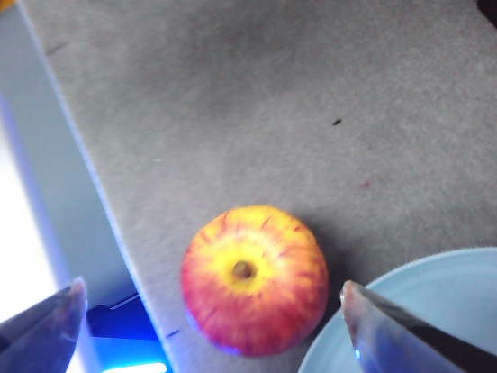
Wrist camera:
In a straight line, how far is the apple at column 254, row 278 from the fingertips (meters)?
0.047 m
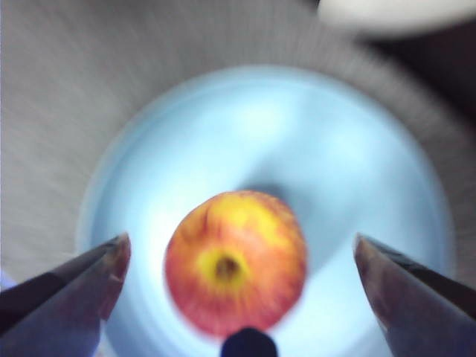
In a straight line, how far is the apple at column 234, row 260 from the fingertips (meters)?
0.009 m
